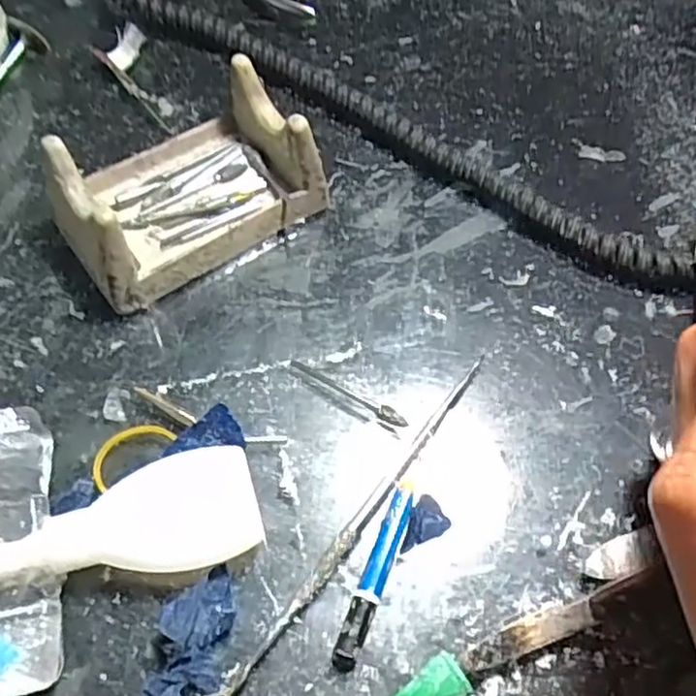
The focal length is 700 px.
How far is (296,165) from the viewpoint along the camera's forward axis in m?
0.276

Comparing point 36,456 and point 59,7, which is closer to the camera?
point 36,456

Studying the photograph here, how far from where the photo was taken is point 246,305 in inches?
10.84

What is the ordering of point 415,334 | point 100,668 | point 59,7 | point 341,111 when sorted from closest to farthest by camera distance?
point 100,668 → point 415,334 → point 341,111 → point 59,7

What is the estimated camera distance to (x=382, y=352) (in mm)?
266

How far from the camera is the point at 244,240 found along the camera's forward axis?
11.07 inches

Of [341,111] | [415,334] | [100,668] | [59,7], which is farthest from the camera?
[59,7]

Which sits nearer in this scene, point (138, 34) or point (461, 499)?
point (461, 499)

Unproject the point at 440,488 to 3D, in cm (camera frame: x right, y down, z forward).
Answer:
(3.1, 4.7, 23.6)

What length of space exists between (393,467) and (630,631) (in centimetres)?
8.9

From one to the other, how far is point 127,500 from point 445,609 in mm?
105

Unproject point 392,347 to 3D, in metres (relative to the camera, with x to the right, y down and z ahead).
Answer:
(0.017, 0.000, 0.267)

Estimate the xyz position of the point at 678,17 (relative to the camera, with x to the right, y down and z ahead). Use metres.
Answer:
(0.177, -0.177, 0.376)

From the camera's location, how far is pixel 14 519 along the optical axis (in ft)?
0.724

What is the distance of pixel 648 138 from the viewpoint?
33.0 centimetres

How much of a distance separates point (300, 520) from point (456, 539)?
5.2 cm

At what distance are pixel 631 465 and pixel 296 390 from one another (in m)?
0.122

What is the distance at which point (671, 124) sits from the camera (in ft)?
1.102

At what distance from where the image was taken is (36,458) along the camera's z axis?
0.751 feet

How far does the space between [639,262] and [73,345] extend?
8.79 inches

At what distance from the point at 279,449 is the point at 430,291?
91 mm

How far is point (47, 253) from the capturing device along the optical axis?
0.929 ft
